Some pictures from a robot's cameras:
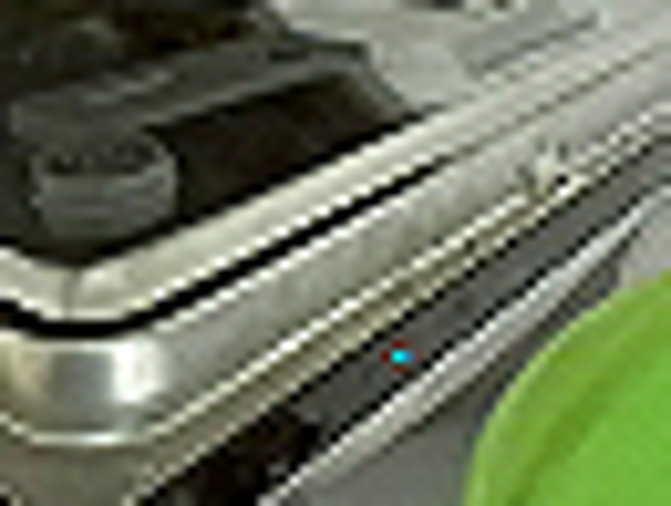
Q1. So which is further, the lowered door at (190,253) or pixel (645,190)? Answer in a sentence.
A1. Comparing pixel (645,190) and the lowered door at (190,253), the more distant object is pixel (645,190).

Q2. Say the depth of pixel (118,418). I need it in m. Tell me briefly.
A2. Pixel (118,418) appears at a camera distance of 0.284 m.

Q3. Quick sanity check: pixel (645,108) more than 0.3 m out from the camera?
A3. Yes.

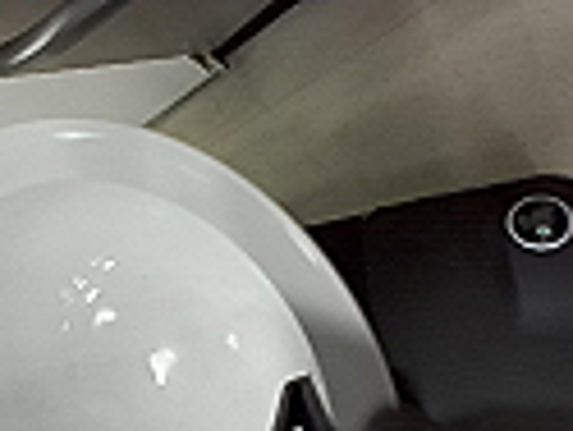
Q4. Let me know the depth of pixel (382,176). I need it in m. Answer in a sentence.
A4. Relative to the camera, pixel (382,176) sits at a depth of 0.781 m.

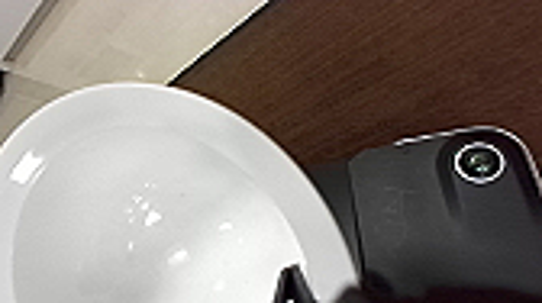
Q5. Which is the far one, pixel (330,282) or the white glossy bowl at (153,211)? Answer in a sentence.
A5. Measured from the camera, the farther of pixel (330,282) and the white glossy bowl at (153,211) is the white glossy bowl at (153,211).

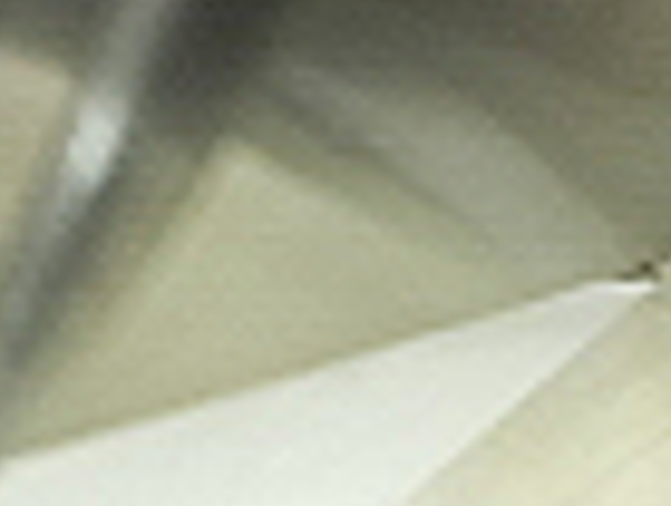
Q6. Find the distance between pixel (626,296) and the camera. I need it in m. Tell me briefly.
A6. The camera sees pixel (626,296) at a depth of 0.871 m.

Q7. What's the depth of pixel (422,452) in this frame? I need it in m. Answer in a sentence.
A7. Judging by eye, pixel (422,452) is 0.942 m from the camera.

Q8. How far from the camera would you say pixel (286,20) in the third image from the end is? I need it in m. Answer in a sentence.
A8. The distance between the camera and pixel (286,20) in the third image from the end comes out to 0.936 m.

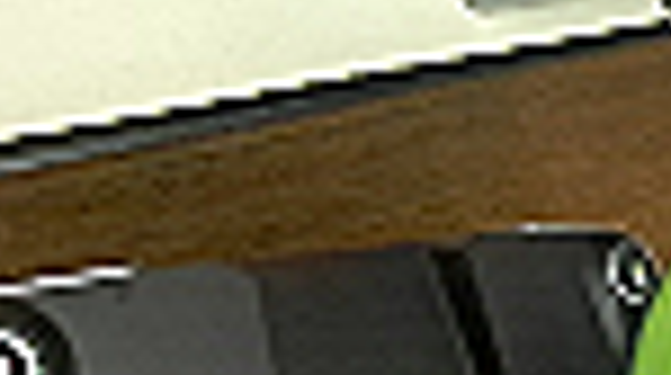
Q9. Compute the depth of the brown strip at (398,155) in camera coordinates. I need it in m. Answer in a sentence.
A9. Judging by eye, the brown strip at (398,155) is 0.982 m from the camera.

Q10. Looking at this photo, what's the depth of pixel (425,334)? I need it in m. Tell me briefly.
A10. The scene depth at pixel (425,334) is 0.709 m.

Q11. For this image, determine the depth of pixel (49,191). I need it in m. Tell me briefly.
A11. The distance from the camera to pixel (49,191) is 0.854 m.

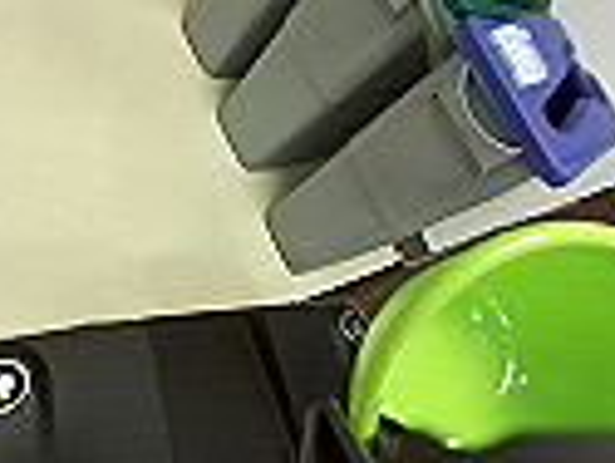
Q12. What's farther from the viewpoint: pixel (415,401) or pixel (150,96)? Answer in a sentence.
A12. Measured from the camera, the farther of pixel (415,401) and pixel (150,96) is pixel (150,96).

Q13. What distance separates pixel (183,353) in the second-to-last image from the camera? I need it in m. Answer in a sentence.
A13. The range from the camera to pixel (183,353) in the second-to-last image is 0.584 m.

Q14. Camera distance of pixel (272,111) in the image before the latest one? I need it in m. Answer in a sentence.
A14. Relative to the camera, pixel (272,111) in the image before the latest one sits at a depth of 0.978 m.

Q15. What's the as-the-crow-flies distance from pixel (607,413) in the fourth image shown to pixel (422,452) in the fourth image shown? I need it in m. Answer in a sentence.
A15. The 3D distance between pixel (607,413) in the fourth image shown and pixel (422,452) in the fourth image shown comes to 0.208 m.

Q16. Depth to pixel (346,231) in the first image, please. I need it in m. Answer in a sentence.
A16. The camera is separated from pixel (346,231) in the first image by 0.348 m.

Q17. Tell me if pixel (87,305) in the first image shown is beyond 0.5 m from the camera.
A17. No.

